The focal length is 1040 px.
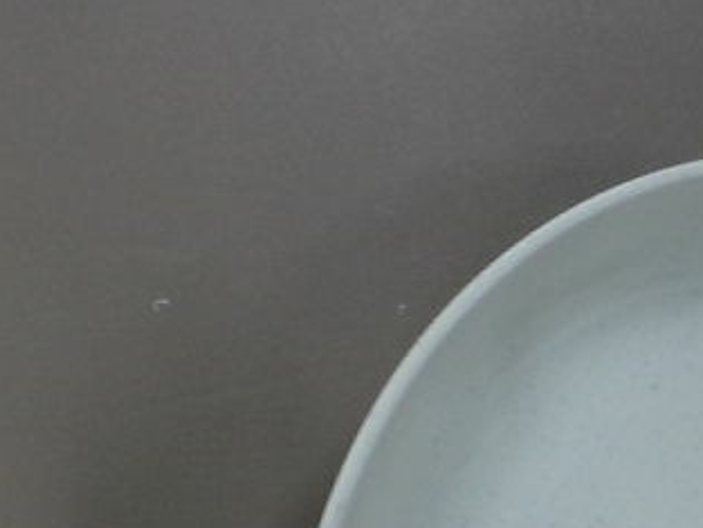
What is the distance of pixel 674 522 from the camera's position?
0.652 ft

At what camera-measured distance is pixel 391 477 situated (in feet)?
0.57

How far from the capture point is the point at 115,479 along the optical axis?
180 millimetres

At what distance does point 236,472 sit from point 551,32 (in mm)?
112

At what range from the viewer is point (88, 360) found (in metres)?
0.18

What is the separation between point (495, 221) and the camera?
210mm

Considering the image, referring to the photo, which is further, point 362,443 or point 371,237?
point 371,237

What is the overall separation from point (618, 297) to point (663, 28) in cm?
6.7

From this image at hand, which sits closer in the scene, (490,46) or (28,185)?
(28,185)

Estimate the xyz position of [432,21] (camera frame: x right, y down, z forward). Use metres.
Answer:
(0.016, -0.050, 0.217)

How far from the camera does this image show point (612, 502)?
0.20 metres

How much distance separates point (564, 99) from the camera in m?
0.22

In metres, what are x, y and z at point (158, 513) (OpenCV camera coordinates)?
(-0.034, 0.044, 0.180)

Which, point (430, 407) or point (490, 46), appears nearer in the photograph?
point (430, 407)

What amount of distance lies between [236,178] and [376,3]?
4.8cm

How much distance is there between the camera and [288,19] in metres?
0.21

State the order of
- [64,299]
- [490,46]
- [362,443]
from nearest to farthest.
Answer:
[362,443] → [64,299] → [490,46]

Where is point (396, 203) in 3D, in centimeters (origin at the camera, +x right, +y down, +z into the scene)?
(0.9, -1.2, 20.5)

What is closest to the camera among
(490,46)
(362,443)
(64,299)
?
(362,443)

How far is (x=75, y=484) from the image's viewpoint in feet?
0.58

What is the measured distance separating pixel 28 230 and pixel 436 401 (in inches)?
3.12

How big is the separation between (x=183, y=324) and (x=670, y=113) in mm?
112

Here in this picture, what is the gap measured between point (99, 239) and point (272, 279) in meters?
0.03
